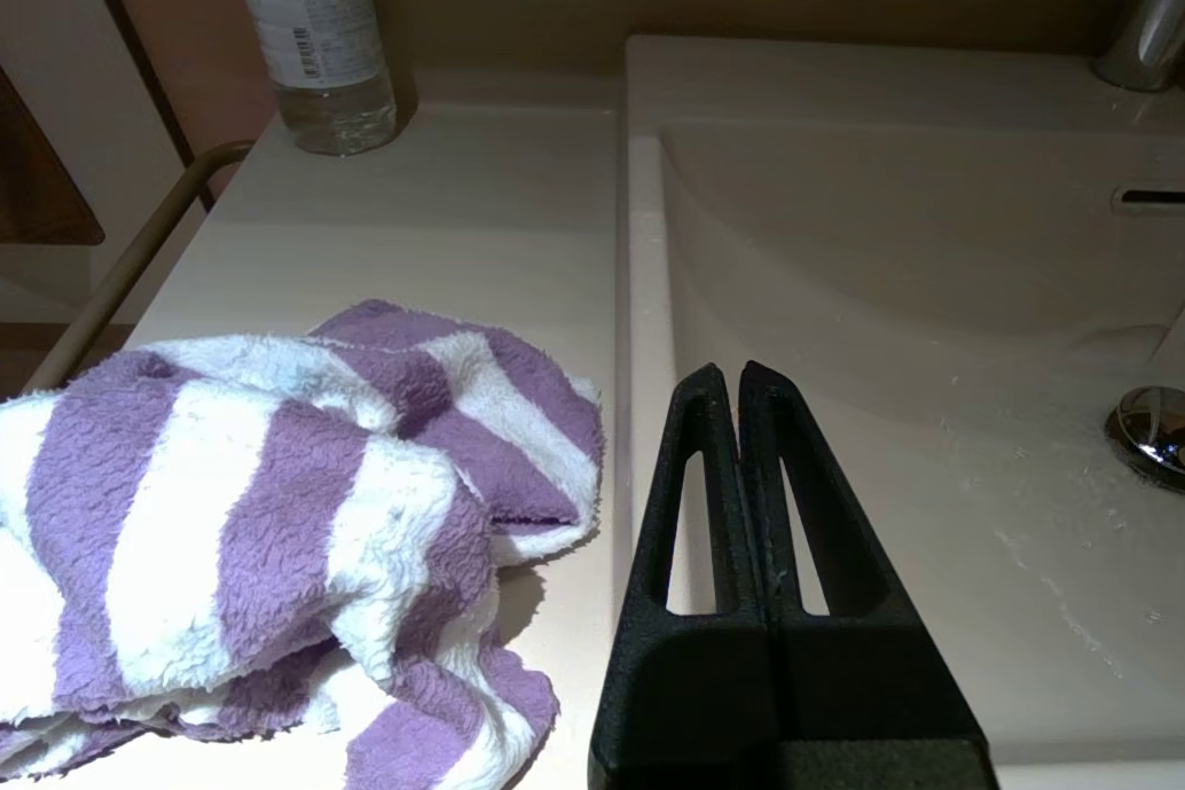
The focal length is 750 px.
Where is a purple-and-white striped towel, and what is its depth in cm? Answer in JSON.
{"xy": [240, 539], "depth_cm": 17.6}
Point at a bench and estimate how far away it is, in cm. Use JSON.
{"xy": [446, 218], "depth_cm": 40.2}
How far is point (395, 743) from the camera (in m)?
0.196
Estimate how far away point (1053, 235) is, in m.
0.431
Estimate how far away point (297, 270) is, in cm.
36.3
